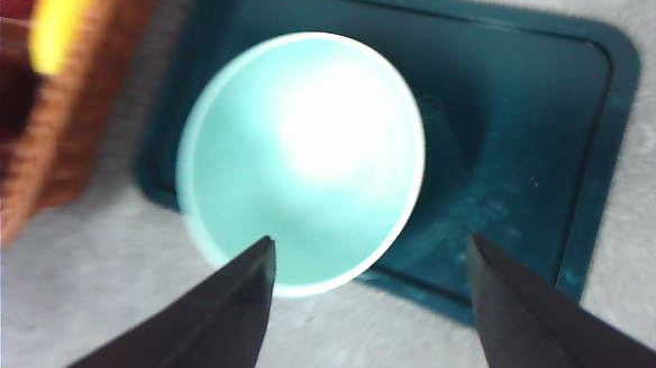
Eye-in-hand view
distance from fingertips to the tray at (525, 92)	0.17 meters
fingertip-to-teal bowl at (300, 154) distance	0.17 meters
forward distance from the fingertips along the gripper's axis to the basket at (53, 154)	0.15 meters
